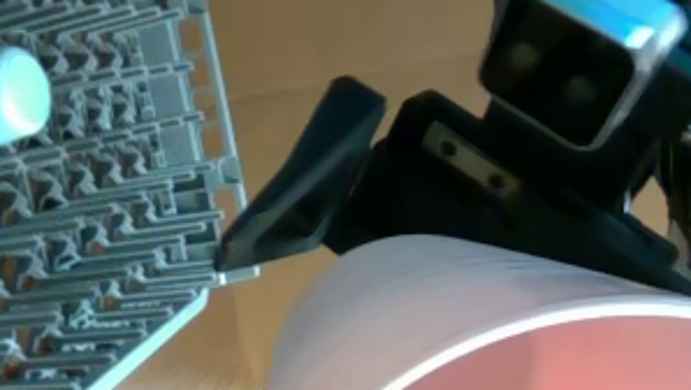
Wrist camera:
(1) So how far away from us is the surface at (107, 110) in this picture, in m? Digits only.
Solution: 0.733
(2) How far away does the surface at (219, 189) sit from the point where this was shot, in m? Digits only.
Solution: 0.846
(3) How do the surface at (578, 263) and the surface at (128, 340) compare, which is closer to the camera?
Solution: surface at (578, 263)
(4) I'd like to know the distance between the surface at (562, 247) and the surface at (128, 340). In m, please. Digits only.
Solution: 0.538
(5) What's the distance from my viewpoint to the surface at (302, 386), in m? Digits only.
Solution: 0.096
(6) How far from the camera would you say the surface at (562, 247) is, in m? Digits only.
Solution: 0.241
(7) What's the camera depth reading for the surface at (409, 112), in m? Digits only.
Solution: 0.266
